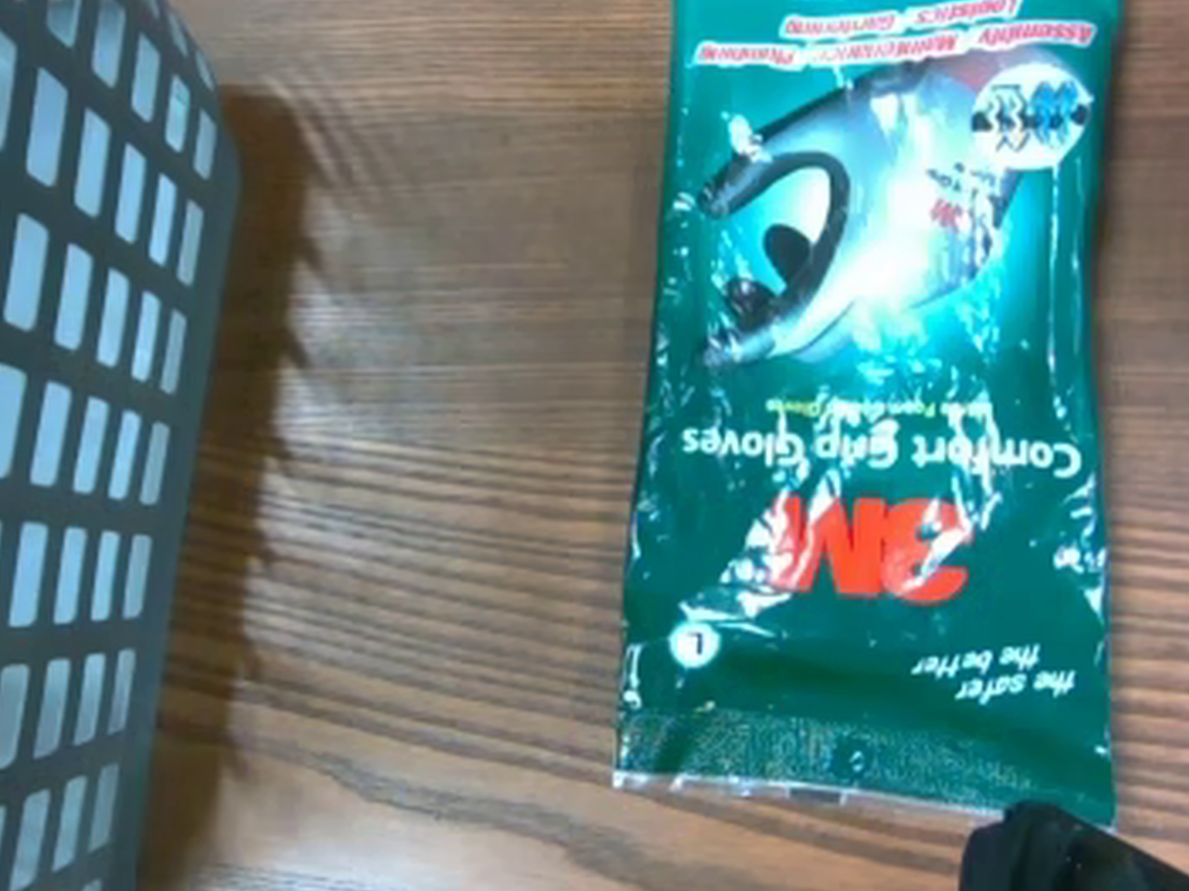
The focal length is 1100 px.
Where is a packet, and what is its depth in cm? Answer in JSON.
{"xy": [872, 533], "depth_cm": 33.1}
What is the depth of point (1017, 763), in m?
0.315
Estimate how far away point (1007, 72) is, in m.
0.331
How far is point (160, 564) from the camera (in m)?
0.369
